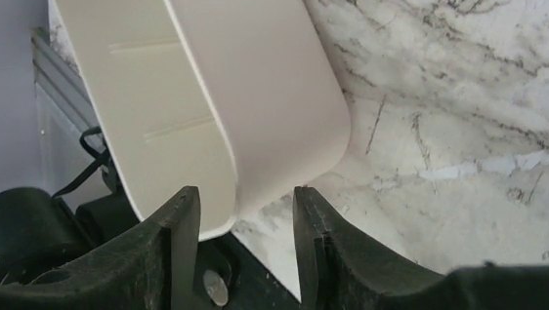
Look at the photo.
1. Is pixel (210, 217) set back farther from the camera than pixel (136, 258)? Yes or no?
yes
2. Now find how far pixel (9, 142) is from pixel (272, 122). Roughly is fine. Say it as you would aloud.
five hundred fifteen millimetres
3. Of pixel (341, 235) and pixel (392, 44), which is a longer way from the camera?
pixel (392, 44)
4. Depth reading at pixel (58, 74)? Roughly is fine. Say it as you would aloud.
four hundred seventy-six millimetres
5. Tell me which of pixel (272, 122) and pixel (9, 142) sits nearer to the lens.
pixel (272, 122)
